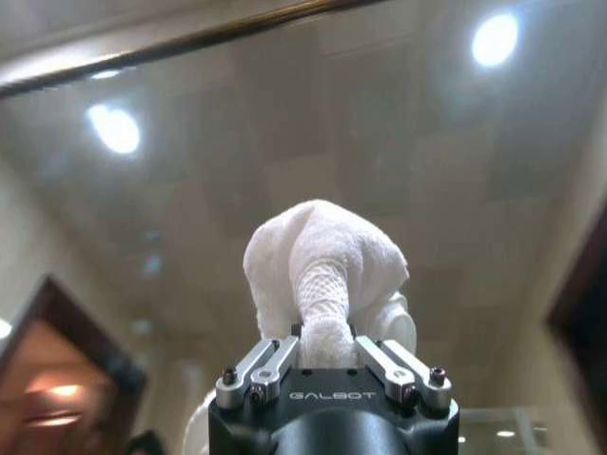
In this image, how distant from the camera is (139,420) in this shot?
5.525ft

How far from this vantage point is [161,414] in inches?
68.39

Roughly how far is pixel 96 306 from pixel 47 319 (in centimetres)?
19.1

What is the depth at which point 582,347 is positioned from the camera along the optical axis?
1224 millimetres

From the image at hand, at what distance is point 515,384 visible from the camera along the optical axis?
173.4 cm

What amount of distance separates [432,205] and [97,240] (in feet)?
5.029

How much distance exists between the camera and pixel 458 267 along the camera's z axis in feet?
4.873

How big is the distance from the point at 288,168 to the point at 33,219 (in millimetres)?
1086

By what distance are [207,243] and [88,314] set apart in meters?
0.634

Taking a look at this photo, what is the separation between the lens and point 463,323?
1725mm

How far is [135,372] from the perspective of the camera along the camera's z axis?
1717mm

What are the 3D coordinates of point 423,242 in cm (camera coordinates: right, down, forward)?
(54.9, 5.0, 139.7)

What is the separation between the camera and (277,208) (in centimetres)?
133.3

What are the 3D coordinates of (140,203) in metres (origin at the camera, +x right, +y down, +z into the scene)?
(-0.699, -0.078, 1.335)

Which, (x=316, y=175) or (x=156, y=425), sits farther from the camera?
(x=156, y=425)

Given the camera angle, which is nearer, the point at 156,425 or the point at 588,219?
the point at 588,219
